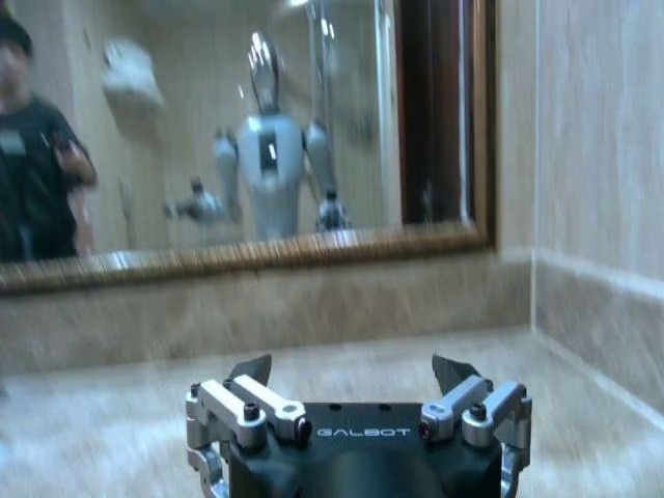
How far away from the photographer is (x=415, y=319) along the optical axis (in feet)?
2.358

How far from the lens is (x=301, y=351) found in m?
0.684

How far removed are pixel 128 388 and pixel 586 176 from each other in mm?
898

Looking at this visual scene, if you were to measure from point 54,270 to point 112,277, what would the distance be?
107 millimetres

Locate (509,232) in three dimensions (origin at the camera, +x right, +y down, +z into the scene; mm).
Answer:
(370, -38, 719)

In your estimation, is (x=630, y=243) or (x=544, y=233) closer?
(x=630, y=243)

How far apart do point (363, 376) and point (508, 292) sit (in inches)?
13.70

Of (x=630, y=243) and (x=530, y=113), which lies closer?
(x=630, y=243)

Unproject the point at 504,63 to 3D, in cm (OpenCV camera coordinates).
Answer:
(35.0, -30.0, 69.7)

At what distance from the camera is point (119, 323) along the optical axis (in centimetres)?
67.8

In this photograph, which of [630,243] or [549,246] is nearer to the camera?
[630,243]

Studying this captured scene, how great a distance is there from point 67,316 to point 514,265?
0.917 meters

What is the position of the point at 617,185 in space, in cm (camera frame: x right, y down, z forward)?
(47.1, -8.9, 56.2)

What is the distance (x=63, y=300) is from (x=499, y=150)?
3.024 feet

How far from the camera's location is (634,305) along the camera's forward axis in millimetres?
516

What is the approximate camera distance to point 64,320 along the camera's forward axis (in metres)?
0.675

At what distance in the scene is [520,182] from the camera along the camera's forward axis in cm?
72.3

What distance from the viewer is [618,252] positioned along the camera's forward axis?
558 mm

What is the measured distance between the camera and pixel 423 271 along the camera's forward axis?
0.712 m

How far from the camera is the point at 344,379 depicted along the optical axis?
0.602 metres

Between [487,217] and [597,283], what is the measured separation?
0.660 feet
